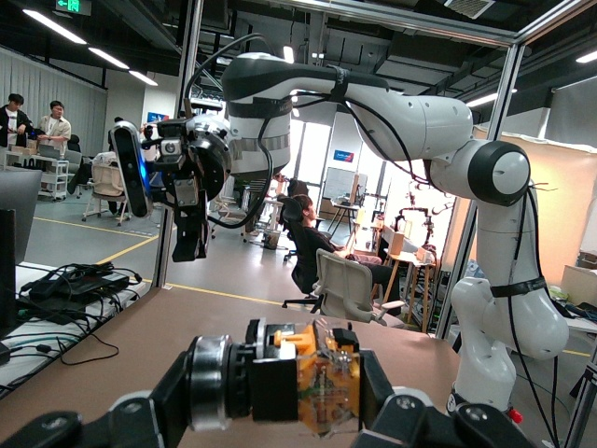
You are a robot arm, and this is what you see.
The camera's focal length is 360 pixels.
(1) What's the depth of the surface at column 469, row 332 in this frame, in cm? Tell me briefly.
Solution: 79 cm, roughly.
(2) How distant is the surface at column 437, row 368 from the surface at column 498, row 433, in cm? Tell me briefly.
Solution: Somewhere around 128 cm.
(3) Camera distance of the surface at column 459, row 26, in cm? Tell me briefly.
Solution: 130 cm or so.
